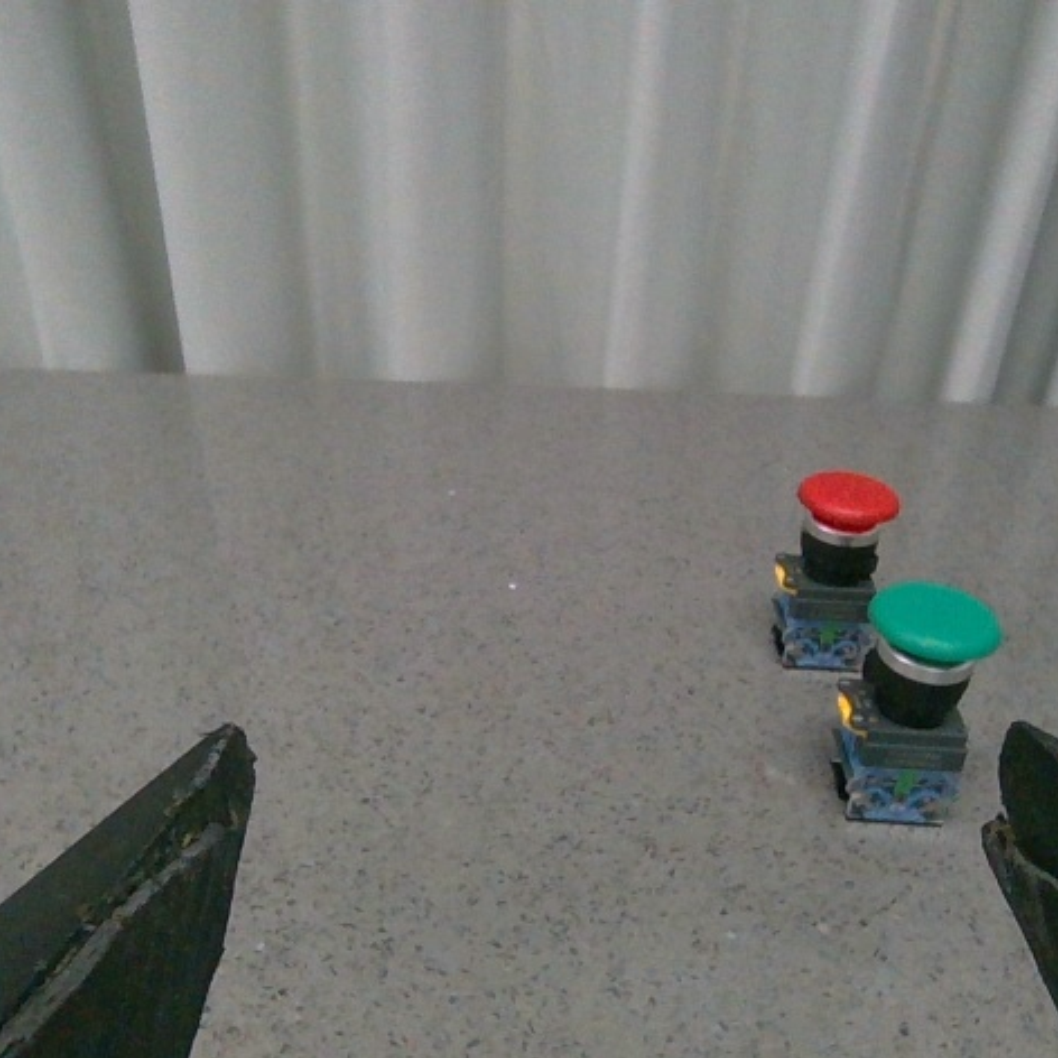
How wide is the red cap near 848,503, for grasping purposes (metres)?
0.036 metres.
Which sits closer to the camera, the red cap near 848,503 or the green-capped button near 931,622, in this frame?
The green-capped button.
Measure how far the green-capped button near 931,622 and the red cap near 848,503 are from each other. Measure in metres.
0.084 metres.
